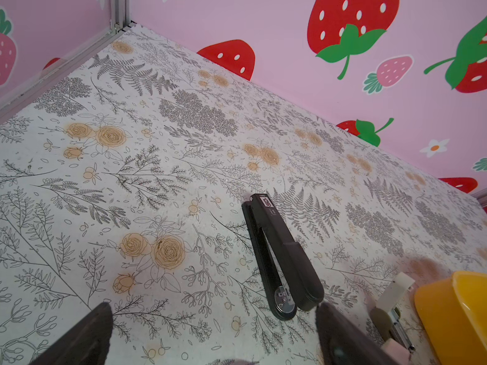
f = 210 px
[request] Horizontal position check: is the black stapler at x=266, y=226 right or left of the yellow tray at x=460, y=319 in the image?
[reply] left
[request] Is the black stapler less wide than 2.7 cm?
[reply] No.
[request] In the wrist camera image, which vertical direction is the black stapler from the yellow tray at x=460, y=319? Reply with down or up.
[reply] up
